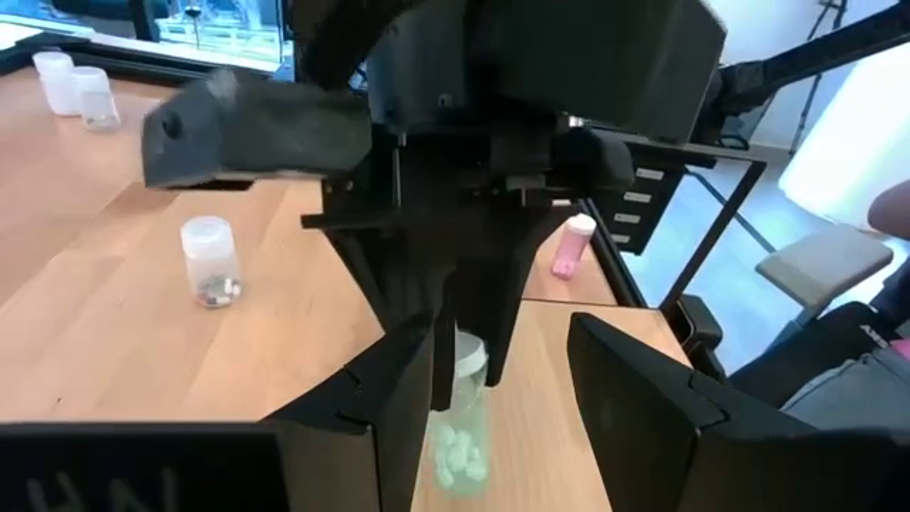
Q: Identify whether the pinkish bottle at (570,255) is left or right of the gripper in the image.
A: right
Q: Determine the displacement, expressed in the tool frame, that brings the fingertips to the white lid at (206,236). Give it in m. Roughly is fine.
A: 0.18 m left, 0.04 m down, 0.20 m forward
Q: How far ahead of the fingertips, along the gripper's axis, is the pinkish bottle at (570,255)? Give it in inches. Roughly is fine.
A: 12 in
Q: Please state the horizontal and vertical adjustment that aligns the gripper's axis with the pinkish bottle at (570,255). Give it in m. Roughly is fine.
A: 0.09 m right, 0.09 m down
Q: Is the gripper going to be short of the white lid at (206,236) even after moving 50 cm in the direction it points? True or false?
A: false
